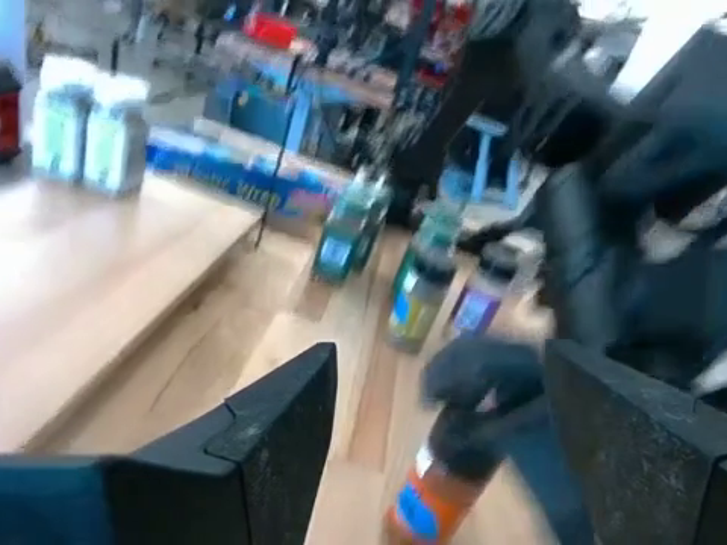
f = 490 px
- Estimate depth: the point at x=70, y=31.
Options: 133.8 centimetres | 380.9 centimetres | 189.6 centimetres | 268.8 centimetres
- 380.9 centimetres
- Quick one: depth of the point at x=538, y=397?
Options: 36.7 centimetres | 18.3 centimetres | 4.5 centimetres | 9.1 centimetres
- 18.3 centimetres
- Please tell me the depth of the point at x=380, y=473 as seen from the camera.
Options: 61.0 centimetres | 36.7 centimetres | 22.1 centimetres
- 36.7 centimetres
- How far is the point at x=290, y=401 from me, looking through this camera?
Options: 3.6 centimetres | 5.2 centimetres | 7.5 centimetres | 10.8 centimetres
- 7.5 centimetres
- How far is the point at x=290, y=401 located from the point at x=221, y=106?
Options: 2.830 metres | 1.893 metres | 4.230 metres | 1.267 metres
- 2.830 metres
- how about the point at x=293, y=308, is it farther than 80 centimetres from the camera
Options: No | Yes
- No
